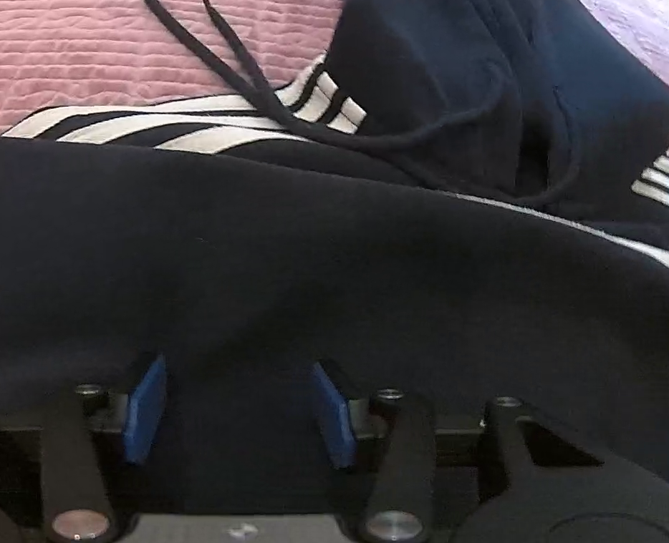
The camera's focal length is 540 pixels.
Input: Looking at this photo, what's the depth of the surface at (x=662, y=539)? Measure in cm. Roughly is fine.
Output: Its depth is about 6 cm.
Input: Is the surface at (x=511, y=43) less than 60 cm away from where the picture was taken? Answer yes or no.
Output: Yes
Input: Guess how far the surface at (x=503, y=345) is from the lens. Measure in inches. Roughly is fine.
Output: Roughly 7 in from the viewpoint.
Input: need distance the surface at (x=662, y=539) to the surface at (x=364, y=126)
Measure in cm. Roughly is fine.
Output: Roughly 23 cm.
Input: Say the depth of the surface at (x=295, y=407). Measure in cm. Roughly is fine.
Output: It's about 16 cm away.
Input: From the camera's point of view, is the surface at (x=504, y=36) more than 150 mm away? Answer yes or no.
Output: Yes
